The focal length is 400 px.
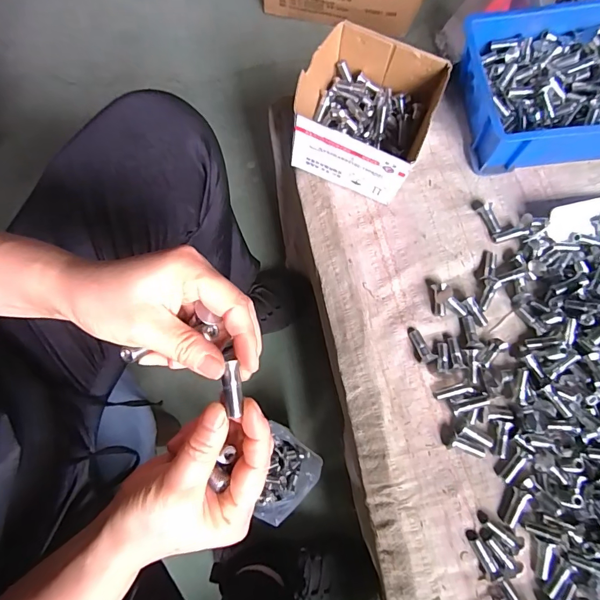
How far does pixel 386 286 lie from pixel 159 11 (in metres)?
0.950

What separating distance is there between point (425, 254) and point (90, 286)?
35.7 cm

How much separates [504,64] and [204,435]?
0.540 meters

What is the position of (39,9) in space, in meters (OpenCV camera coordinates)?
(-0.619, -0.690, 0.963)

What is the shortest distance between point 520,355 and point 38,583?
1.483ft

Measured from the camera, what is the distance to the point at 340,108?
489 mm

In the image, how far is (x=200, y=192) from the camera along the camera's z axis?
0.401 meters

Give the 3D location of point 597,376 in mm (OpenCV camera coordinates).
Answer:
(301, 77, 410)

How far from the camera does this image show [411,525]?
381 mm

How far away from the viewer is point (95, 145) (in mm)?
369

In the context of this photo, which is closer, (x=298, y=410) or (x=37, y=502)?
(x=37, y=502)

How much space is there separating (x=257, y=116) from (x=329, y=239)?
0.546 metres

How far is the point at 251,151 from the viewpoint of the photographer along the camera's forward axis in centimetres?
85.1

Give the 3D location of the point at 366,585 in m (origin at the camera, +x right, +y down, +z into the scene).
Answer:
(0.094, 0.402, 0.569)

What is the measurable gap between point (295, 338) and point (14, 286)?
1.664 ft

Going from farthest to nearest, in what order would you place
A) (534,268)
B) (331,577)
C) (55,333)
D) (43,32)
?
(43,32), (331,577), (534,268), (55,333)

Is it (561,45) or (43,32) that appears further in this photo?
(43,32)

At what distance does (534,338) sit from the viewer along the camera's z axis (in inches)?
17.11

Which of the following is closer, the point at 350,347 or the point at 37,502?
the point at 37,502

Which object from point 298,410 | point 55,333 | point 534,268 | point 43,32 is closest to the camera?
point 55,333

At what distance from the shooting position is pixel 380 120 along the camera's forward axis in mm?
478

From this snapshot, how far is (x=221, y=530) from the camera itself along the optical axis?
0.234m

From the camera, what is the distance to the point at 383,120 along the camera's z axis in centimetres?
47.4
